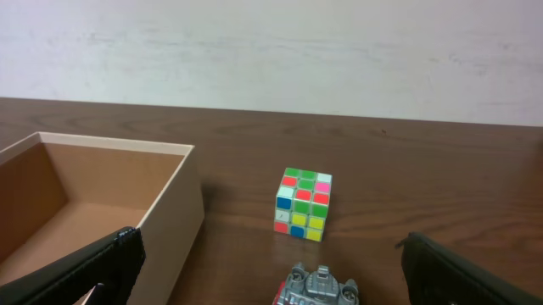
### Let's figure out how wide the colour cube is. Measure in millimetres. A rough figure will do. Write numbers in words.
Fifty-four millimetres.

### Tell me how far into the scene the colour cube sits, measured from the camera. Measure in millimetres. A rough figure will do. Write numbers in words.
Two hundred eighty-four millimetres.

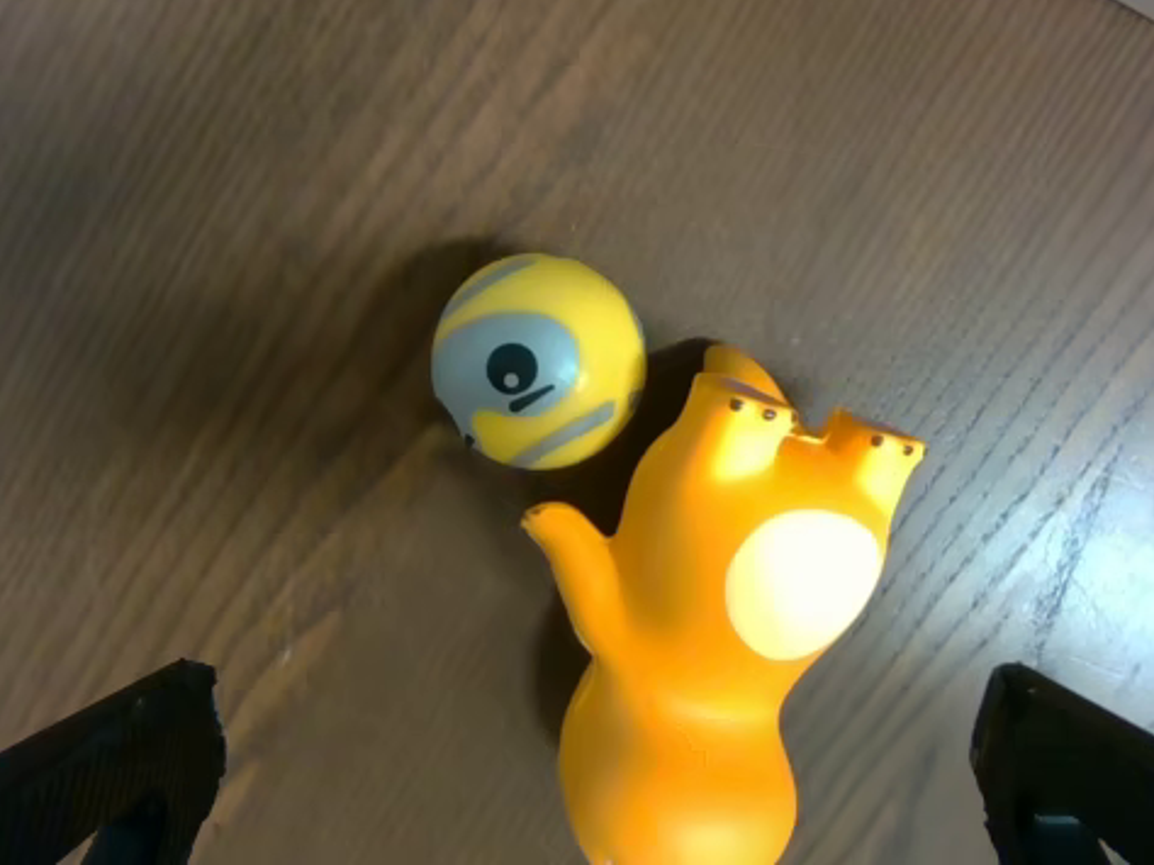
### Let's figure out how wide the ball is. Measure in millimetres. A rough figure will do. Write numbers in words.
Fifty-five millimetres.

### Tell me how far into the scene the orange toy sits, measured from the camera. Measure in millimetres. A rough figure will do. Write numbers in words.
One hundred eighty-two millimetres.

